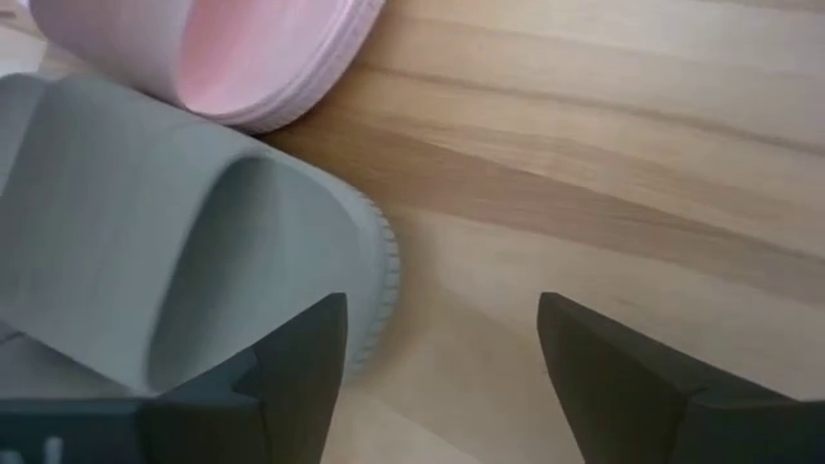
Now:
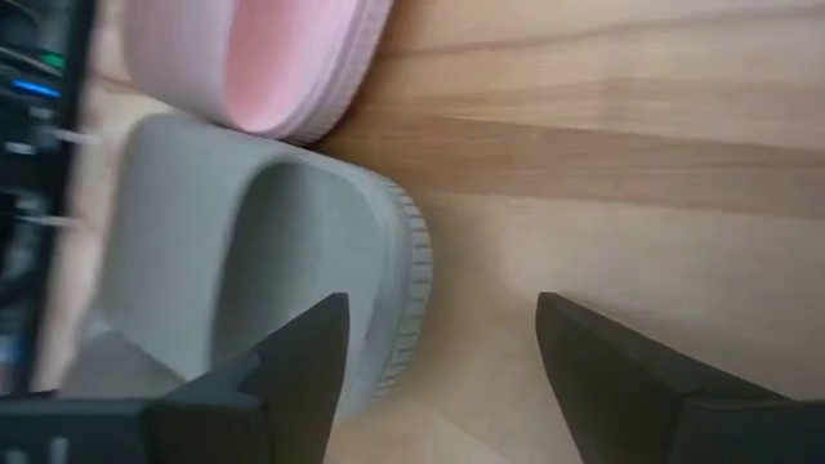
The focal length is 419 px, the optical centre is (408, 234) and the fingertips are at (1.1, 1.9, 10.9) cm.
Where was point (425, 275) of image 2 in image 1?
[394, 282]
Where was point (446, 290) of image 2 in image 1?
[405, 296]
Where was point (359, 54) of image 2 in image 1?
[336, 63]
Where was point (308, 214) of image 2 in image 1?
[270, 211]
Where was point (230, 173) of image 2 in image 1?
[201, 161]
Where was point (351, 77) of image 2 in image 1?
[323, 82]
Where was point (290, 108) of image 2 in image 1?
[253, 99]
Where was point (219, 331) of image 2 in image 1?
[162, 332]
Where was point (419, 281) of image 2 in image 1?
[390, 287]
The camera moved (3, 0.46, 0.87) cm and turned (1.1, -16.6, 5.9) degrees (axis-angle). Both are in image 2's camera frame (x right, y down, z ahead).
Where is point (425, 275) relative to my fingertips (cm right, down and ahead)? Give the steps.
In image 1: (394, 282)
Lens distortion: small
Corrected for the turn = (394, 282) rotated by (-1.1, 16.6, -5.9) degrees = (523, 287)
Parallax in x = 523 - 425 = 98 px
Pixels from centre = 523 - 408 = 115 px
Depth = (focal length × move right - pixels from centre × move ahead) / parallax = (419 × 3 - 115 × 0.87) / 98 = (1257 - 100.05) / 98 = 1156.95 / 98 = 11.8 cm
Right of the camera = (x - centre x) × depth / focal length = (425 - 408) × 11.8 / 419 = 0.5 cm
Down from the camera = (y - centre y) × depth / focal length = (275 - 234) × 11.8 / 419 = 1.2 cm
From the fingertips = (right, down, depth) - fingertips = (0.5, 1.2, 11.8) - (1.1, 1.9, 10.9) = (-0.6, -0.7, 0.9) cm
Between the fingers? maybe
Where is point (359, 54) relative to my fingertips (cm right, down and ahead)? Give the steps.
In image 1: (336, 63)
Lens distortion: small
Corrected for the turn = (336, 63) rotated by (-1.1, 16.6, -5.9) degrees = (442, 76)
Parallax in x = 442 - 359 = 83 px
Pixels from centre = 442 - 408 = 34 px
Depth = (focal length × move right - pixels from centre × move ahead) / parallax = (419 × 3 - 34 × 0.87) / 83 = (1257 - 29.58) / 83 = 1227.42 / 83 = 14.8 cm
Right of the camera = (x - centre x) × depth / focal length = (359 - 408) × 14.8 / 419 = -1.7 cm
Down from the camera = (y - centre y) × depth / focal length = (54 - 234) × 14.8 / 419 = -6.4 cm
From the fingertips = (right, down, depth) - fingertips = (-1.7, -6.4, 14.8) - (1.1, 1.9, 10.9) = (-2.8, -8.3, 3.9) cm
Between the fingers? no
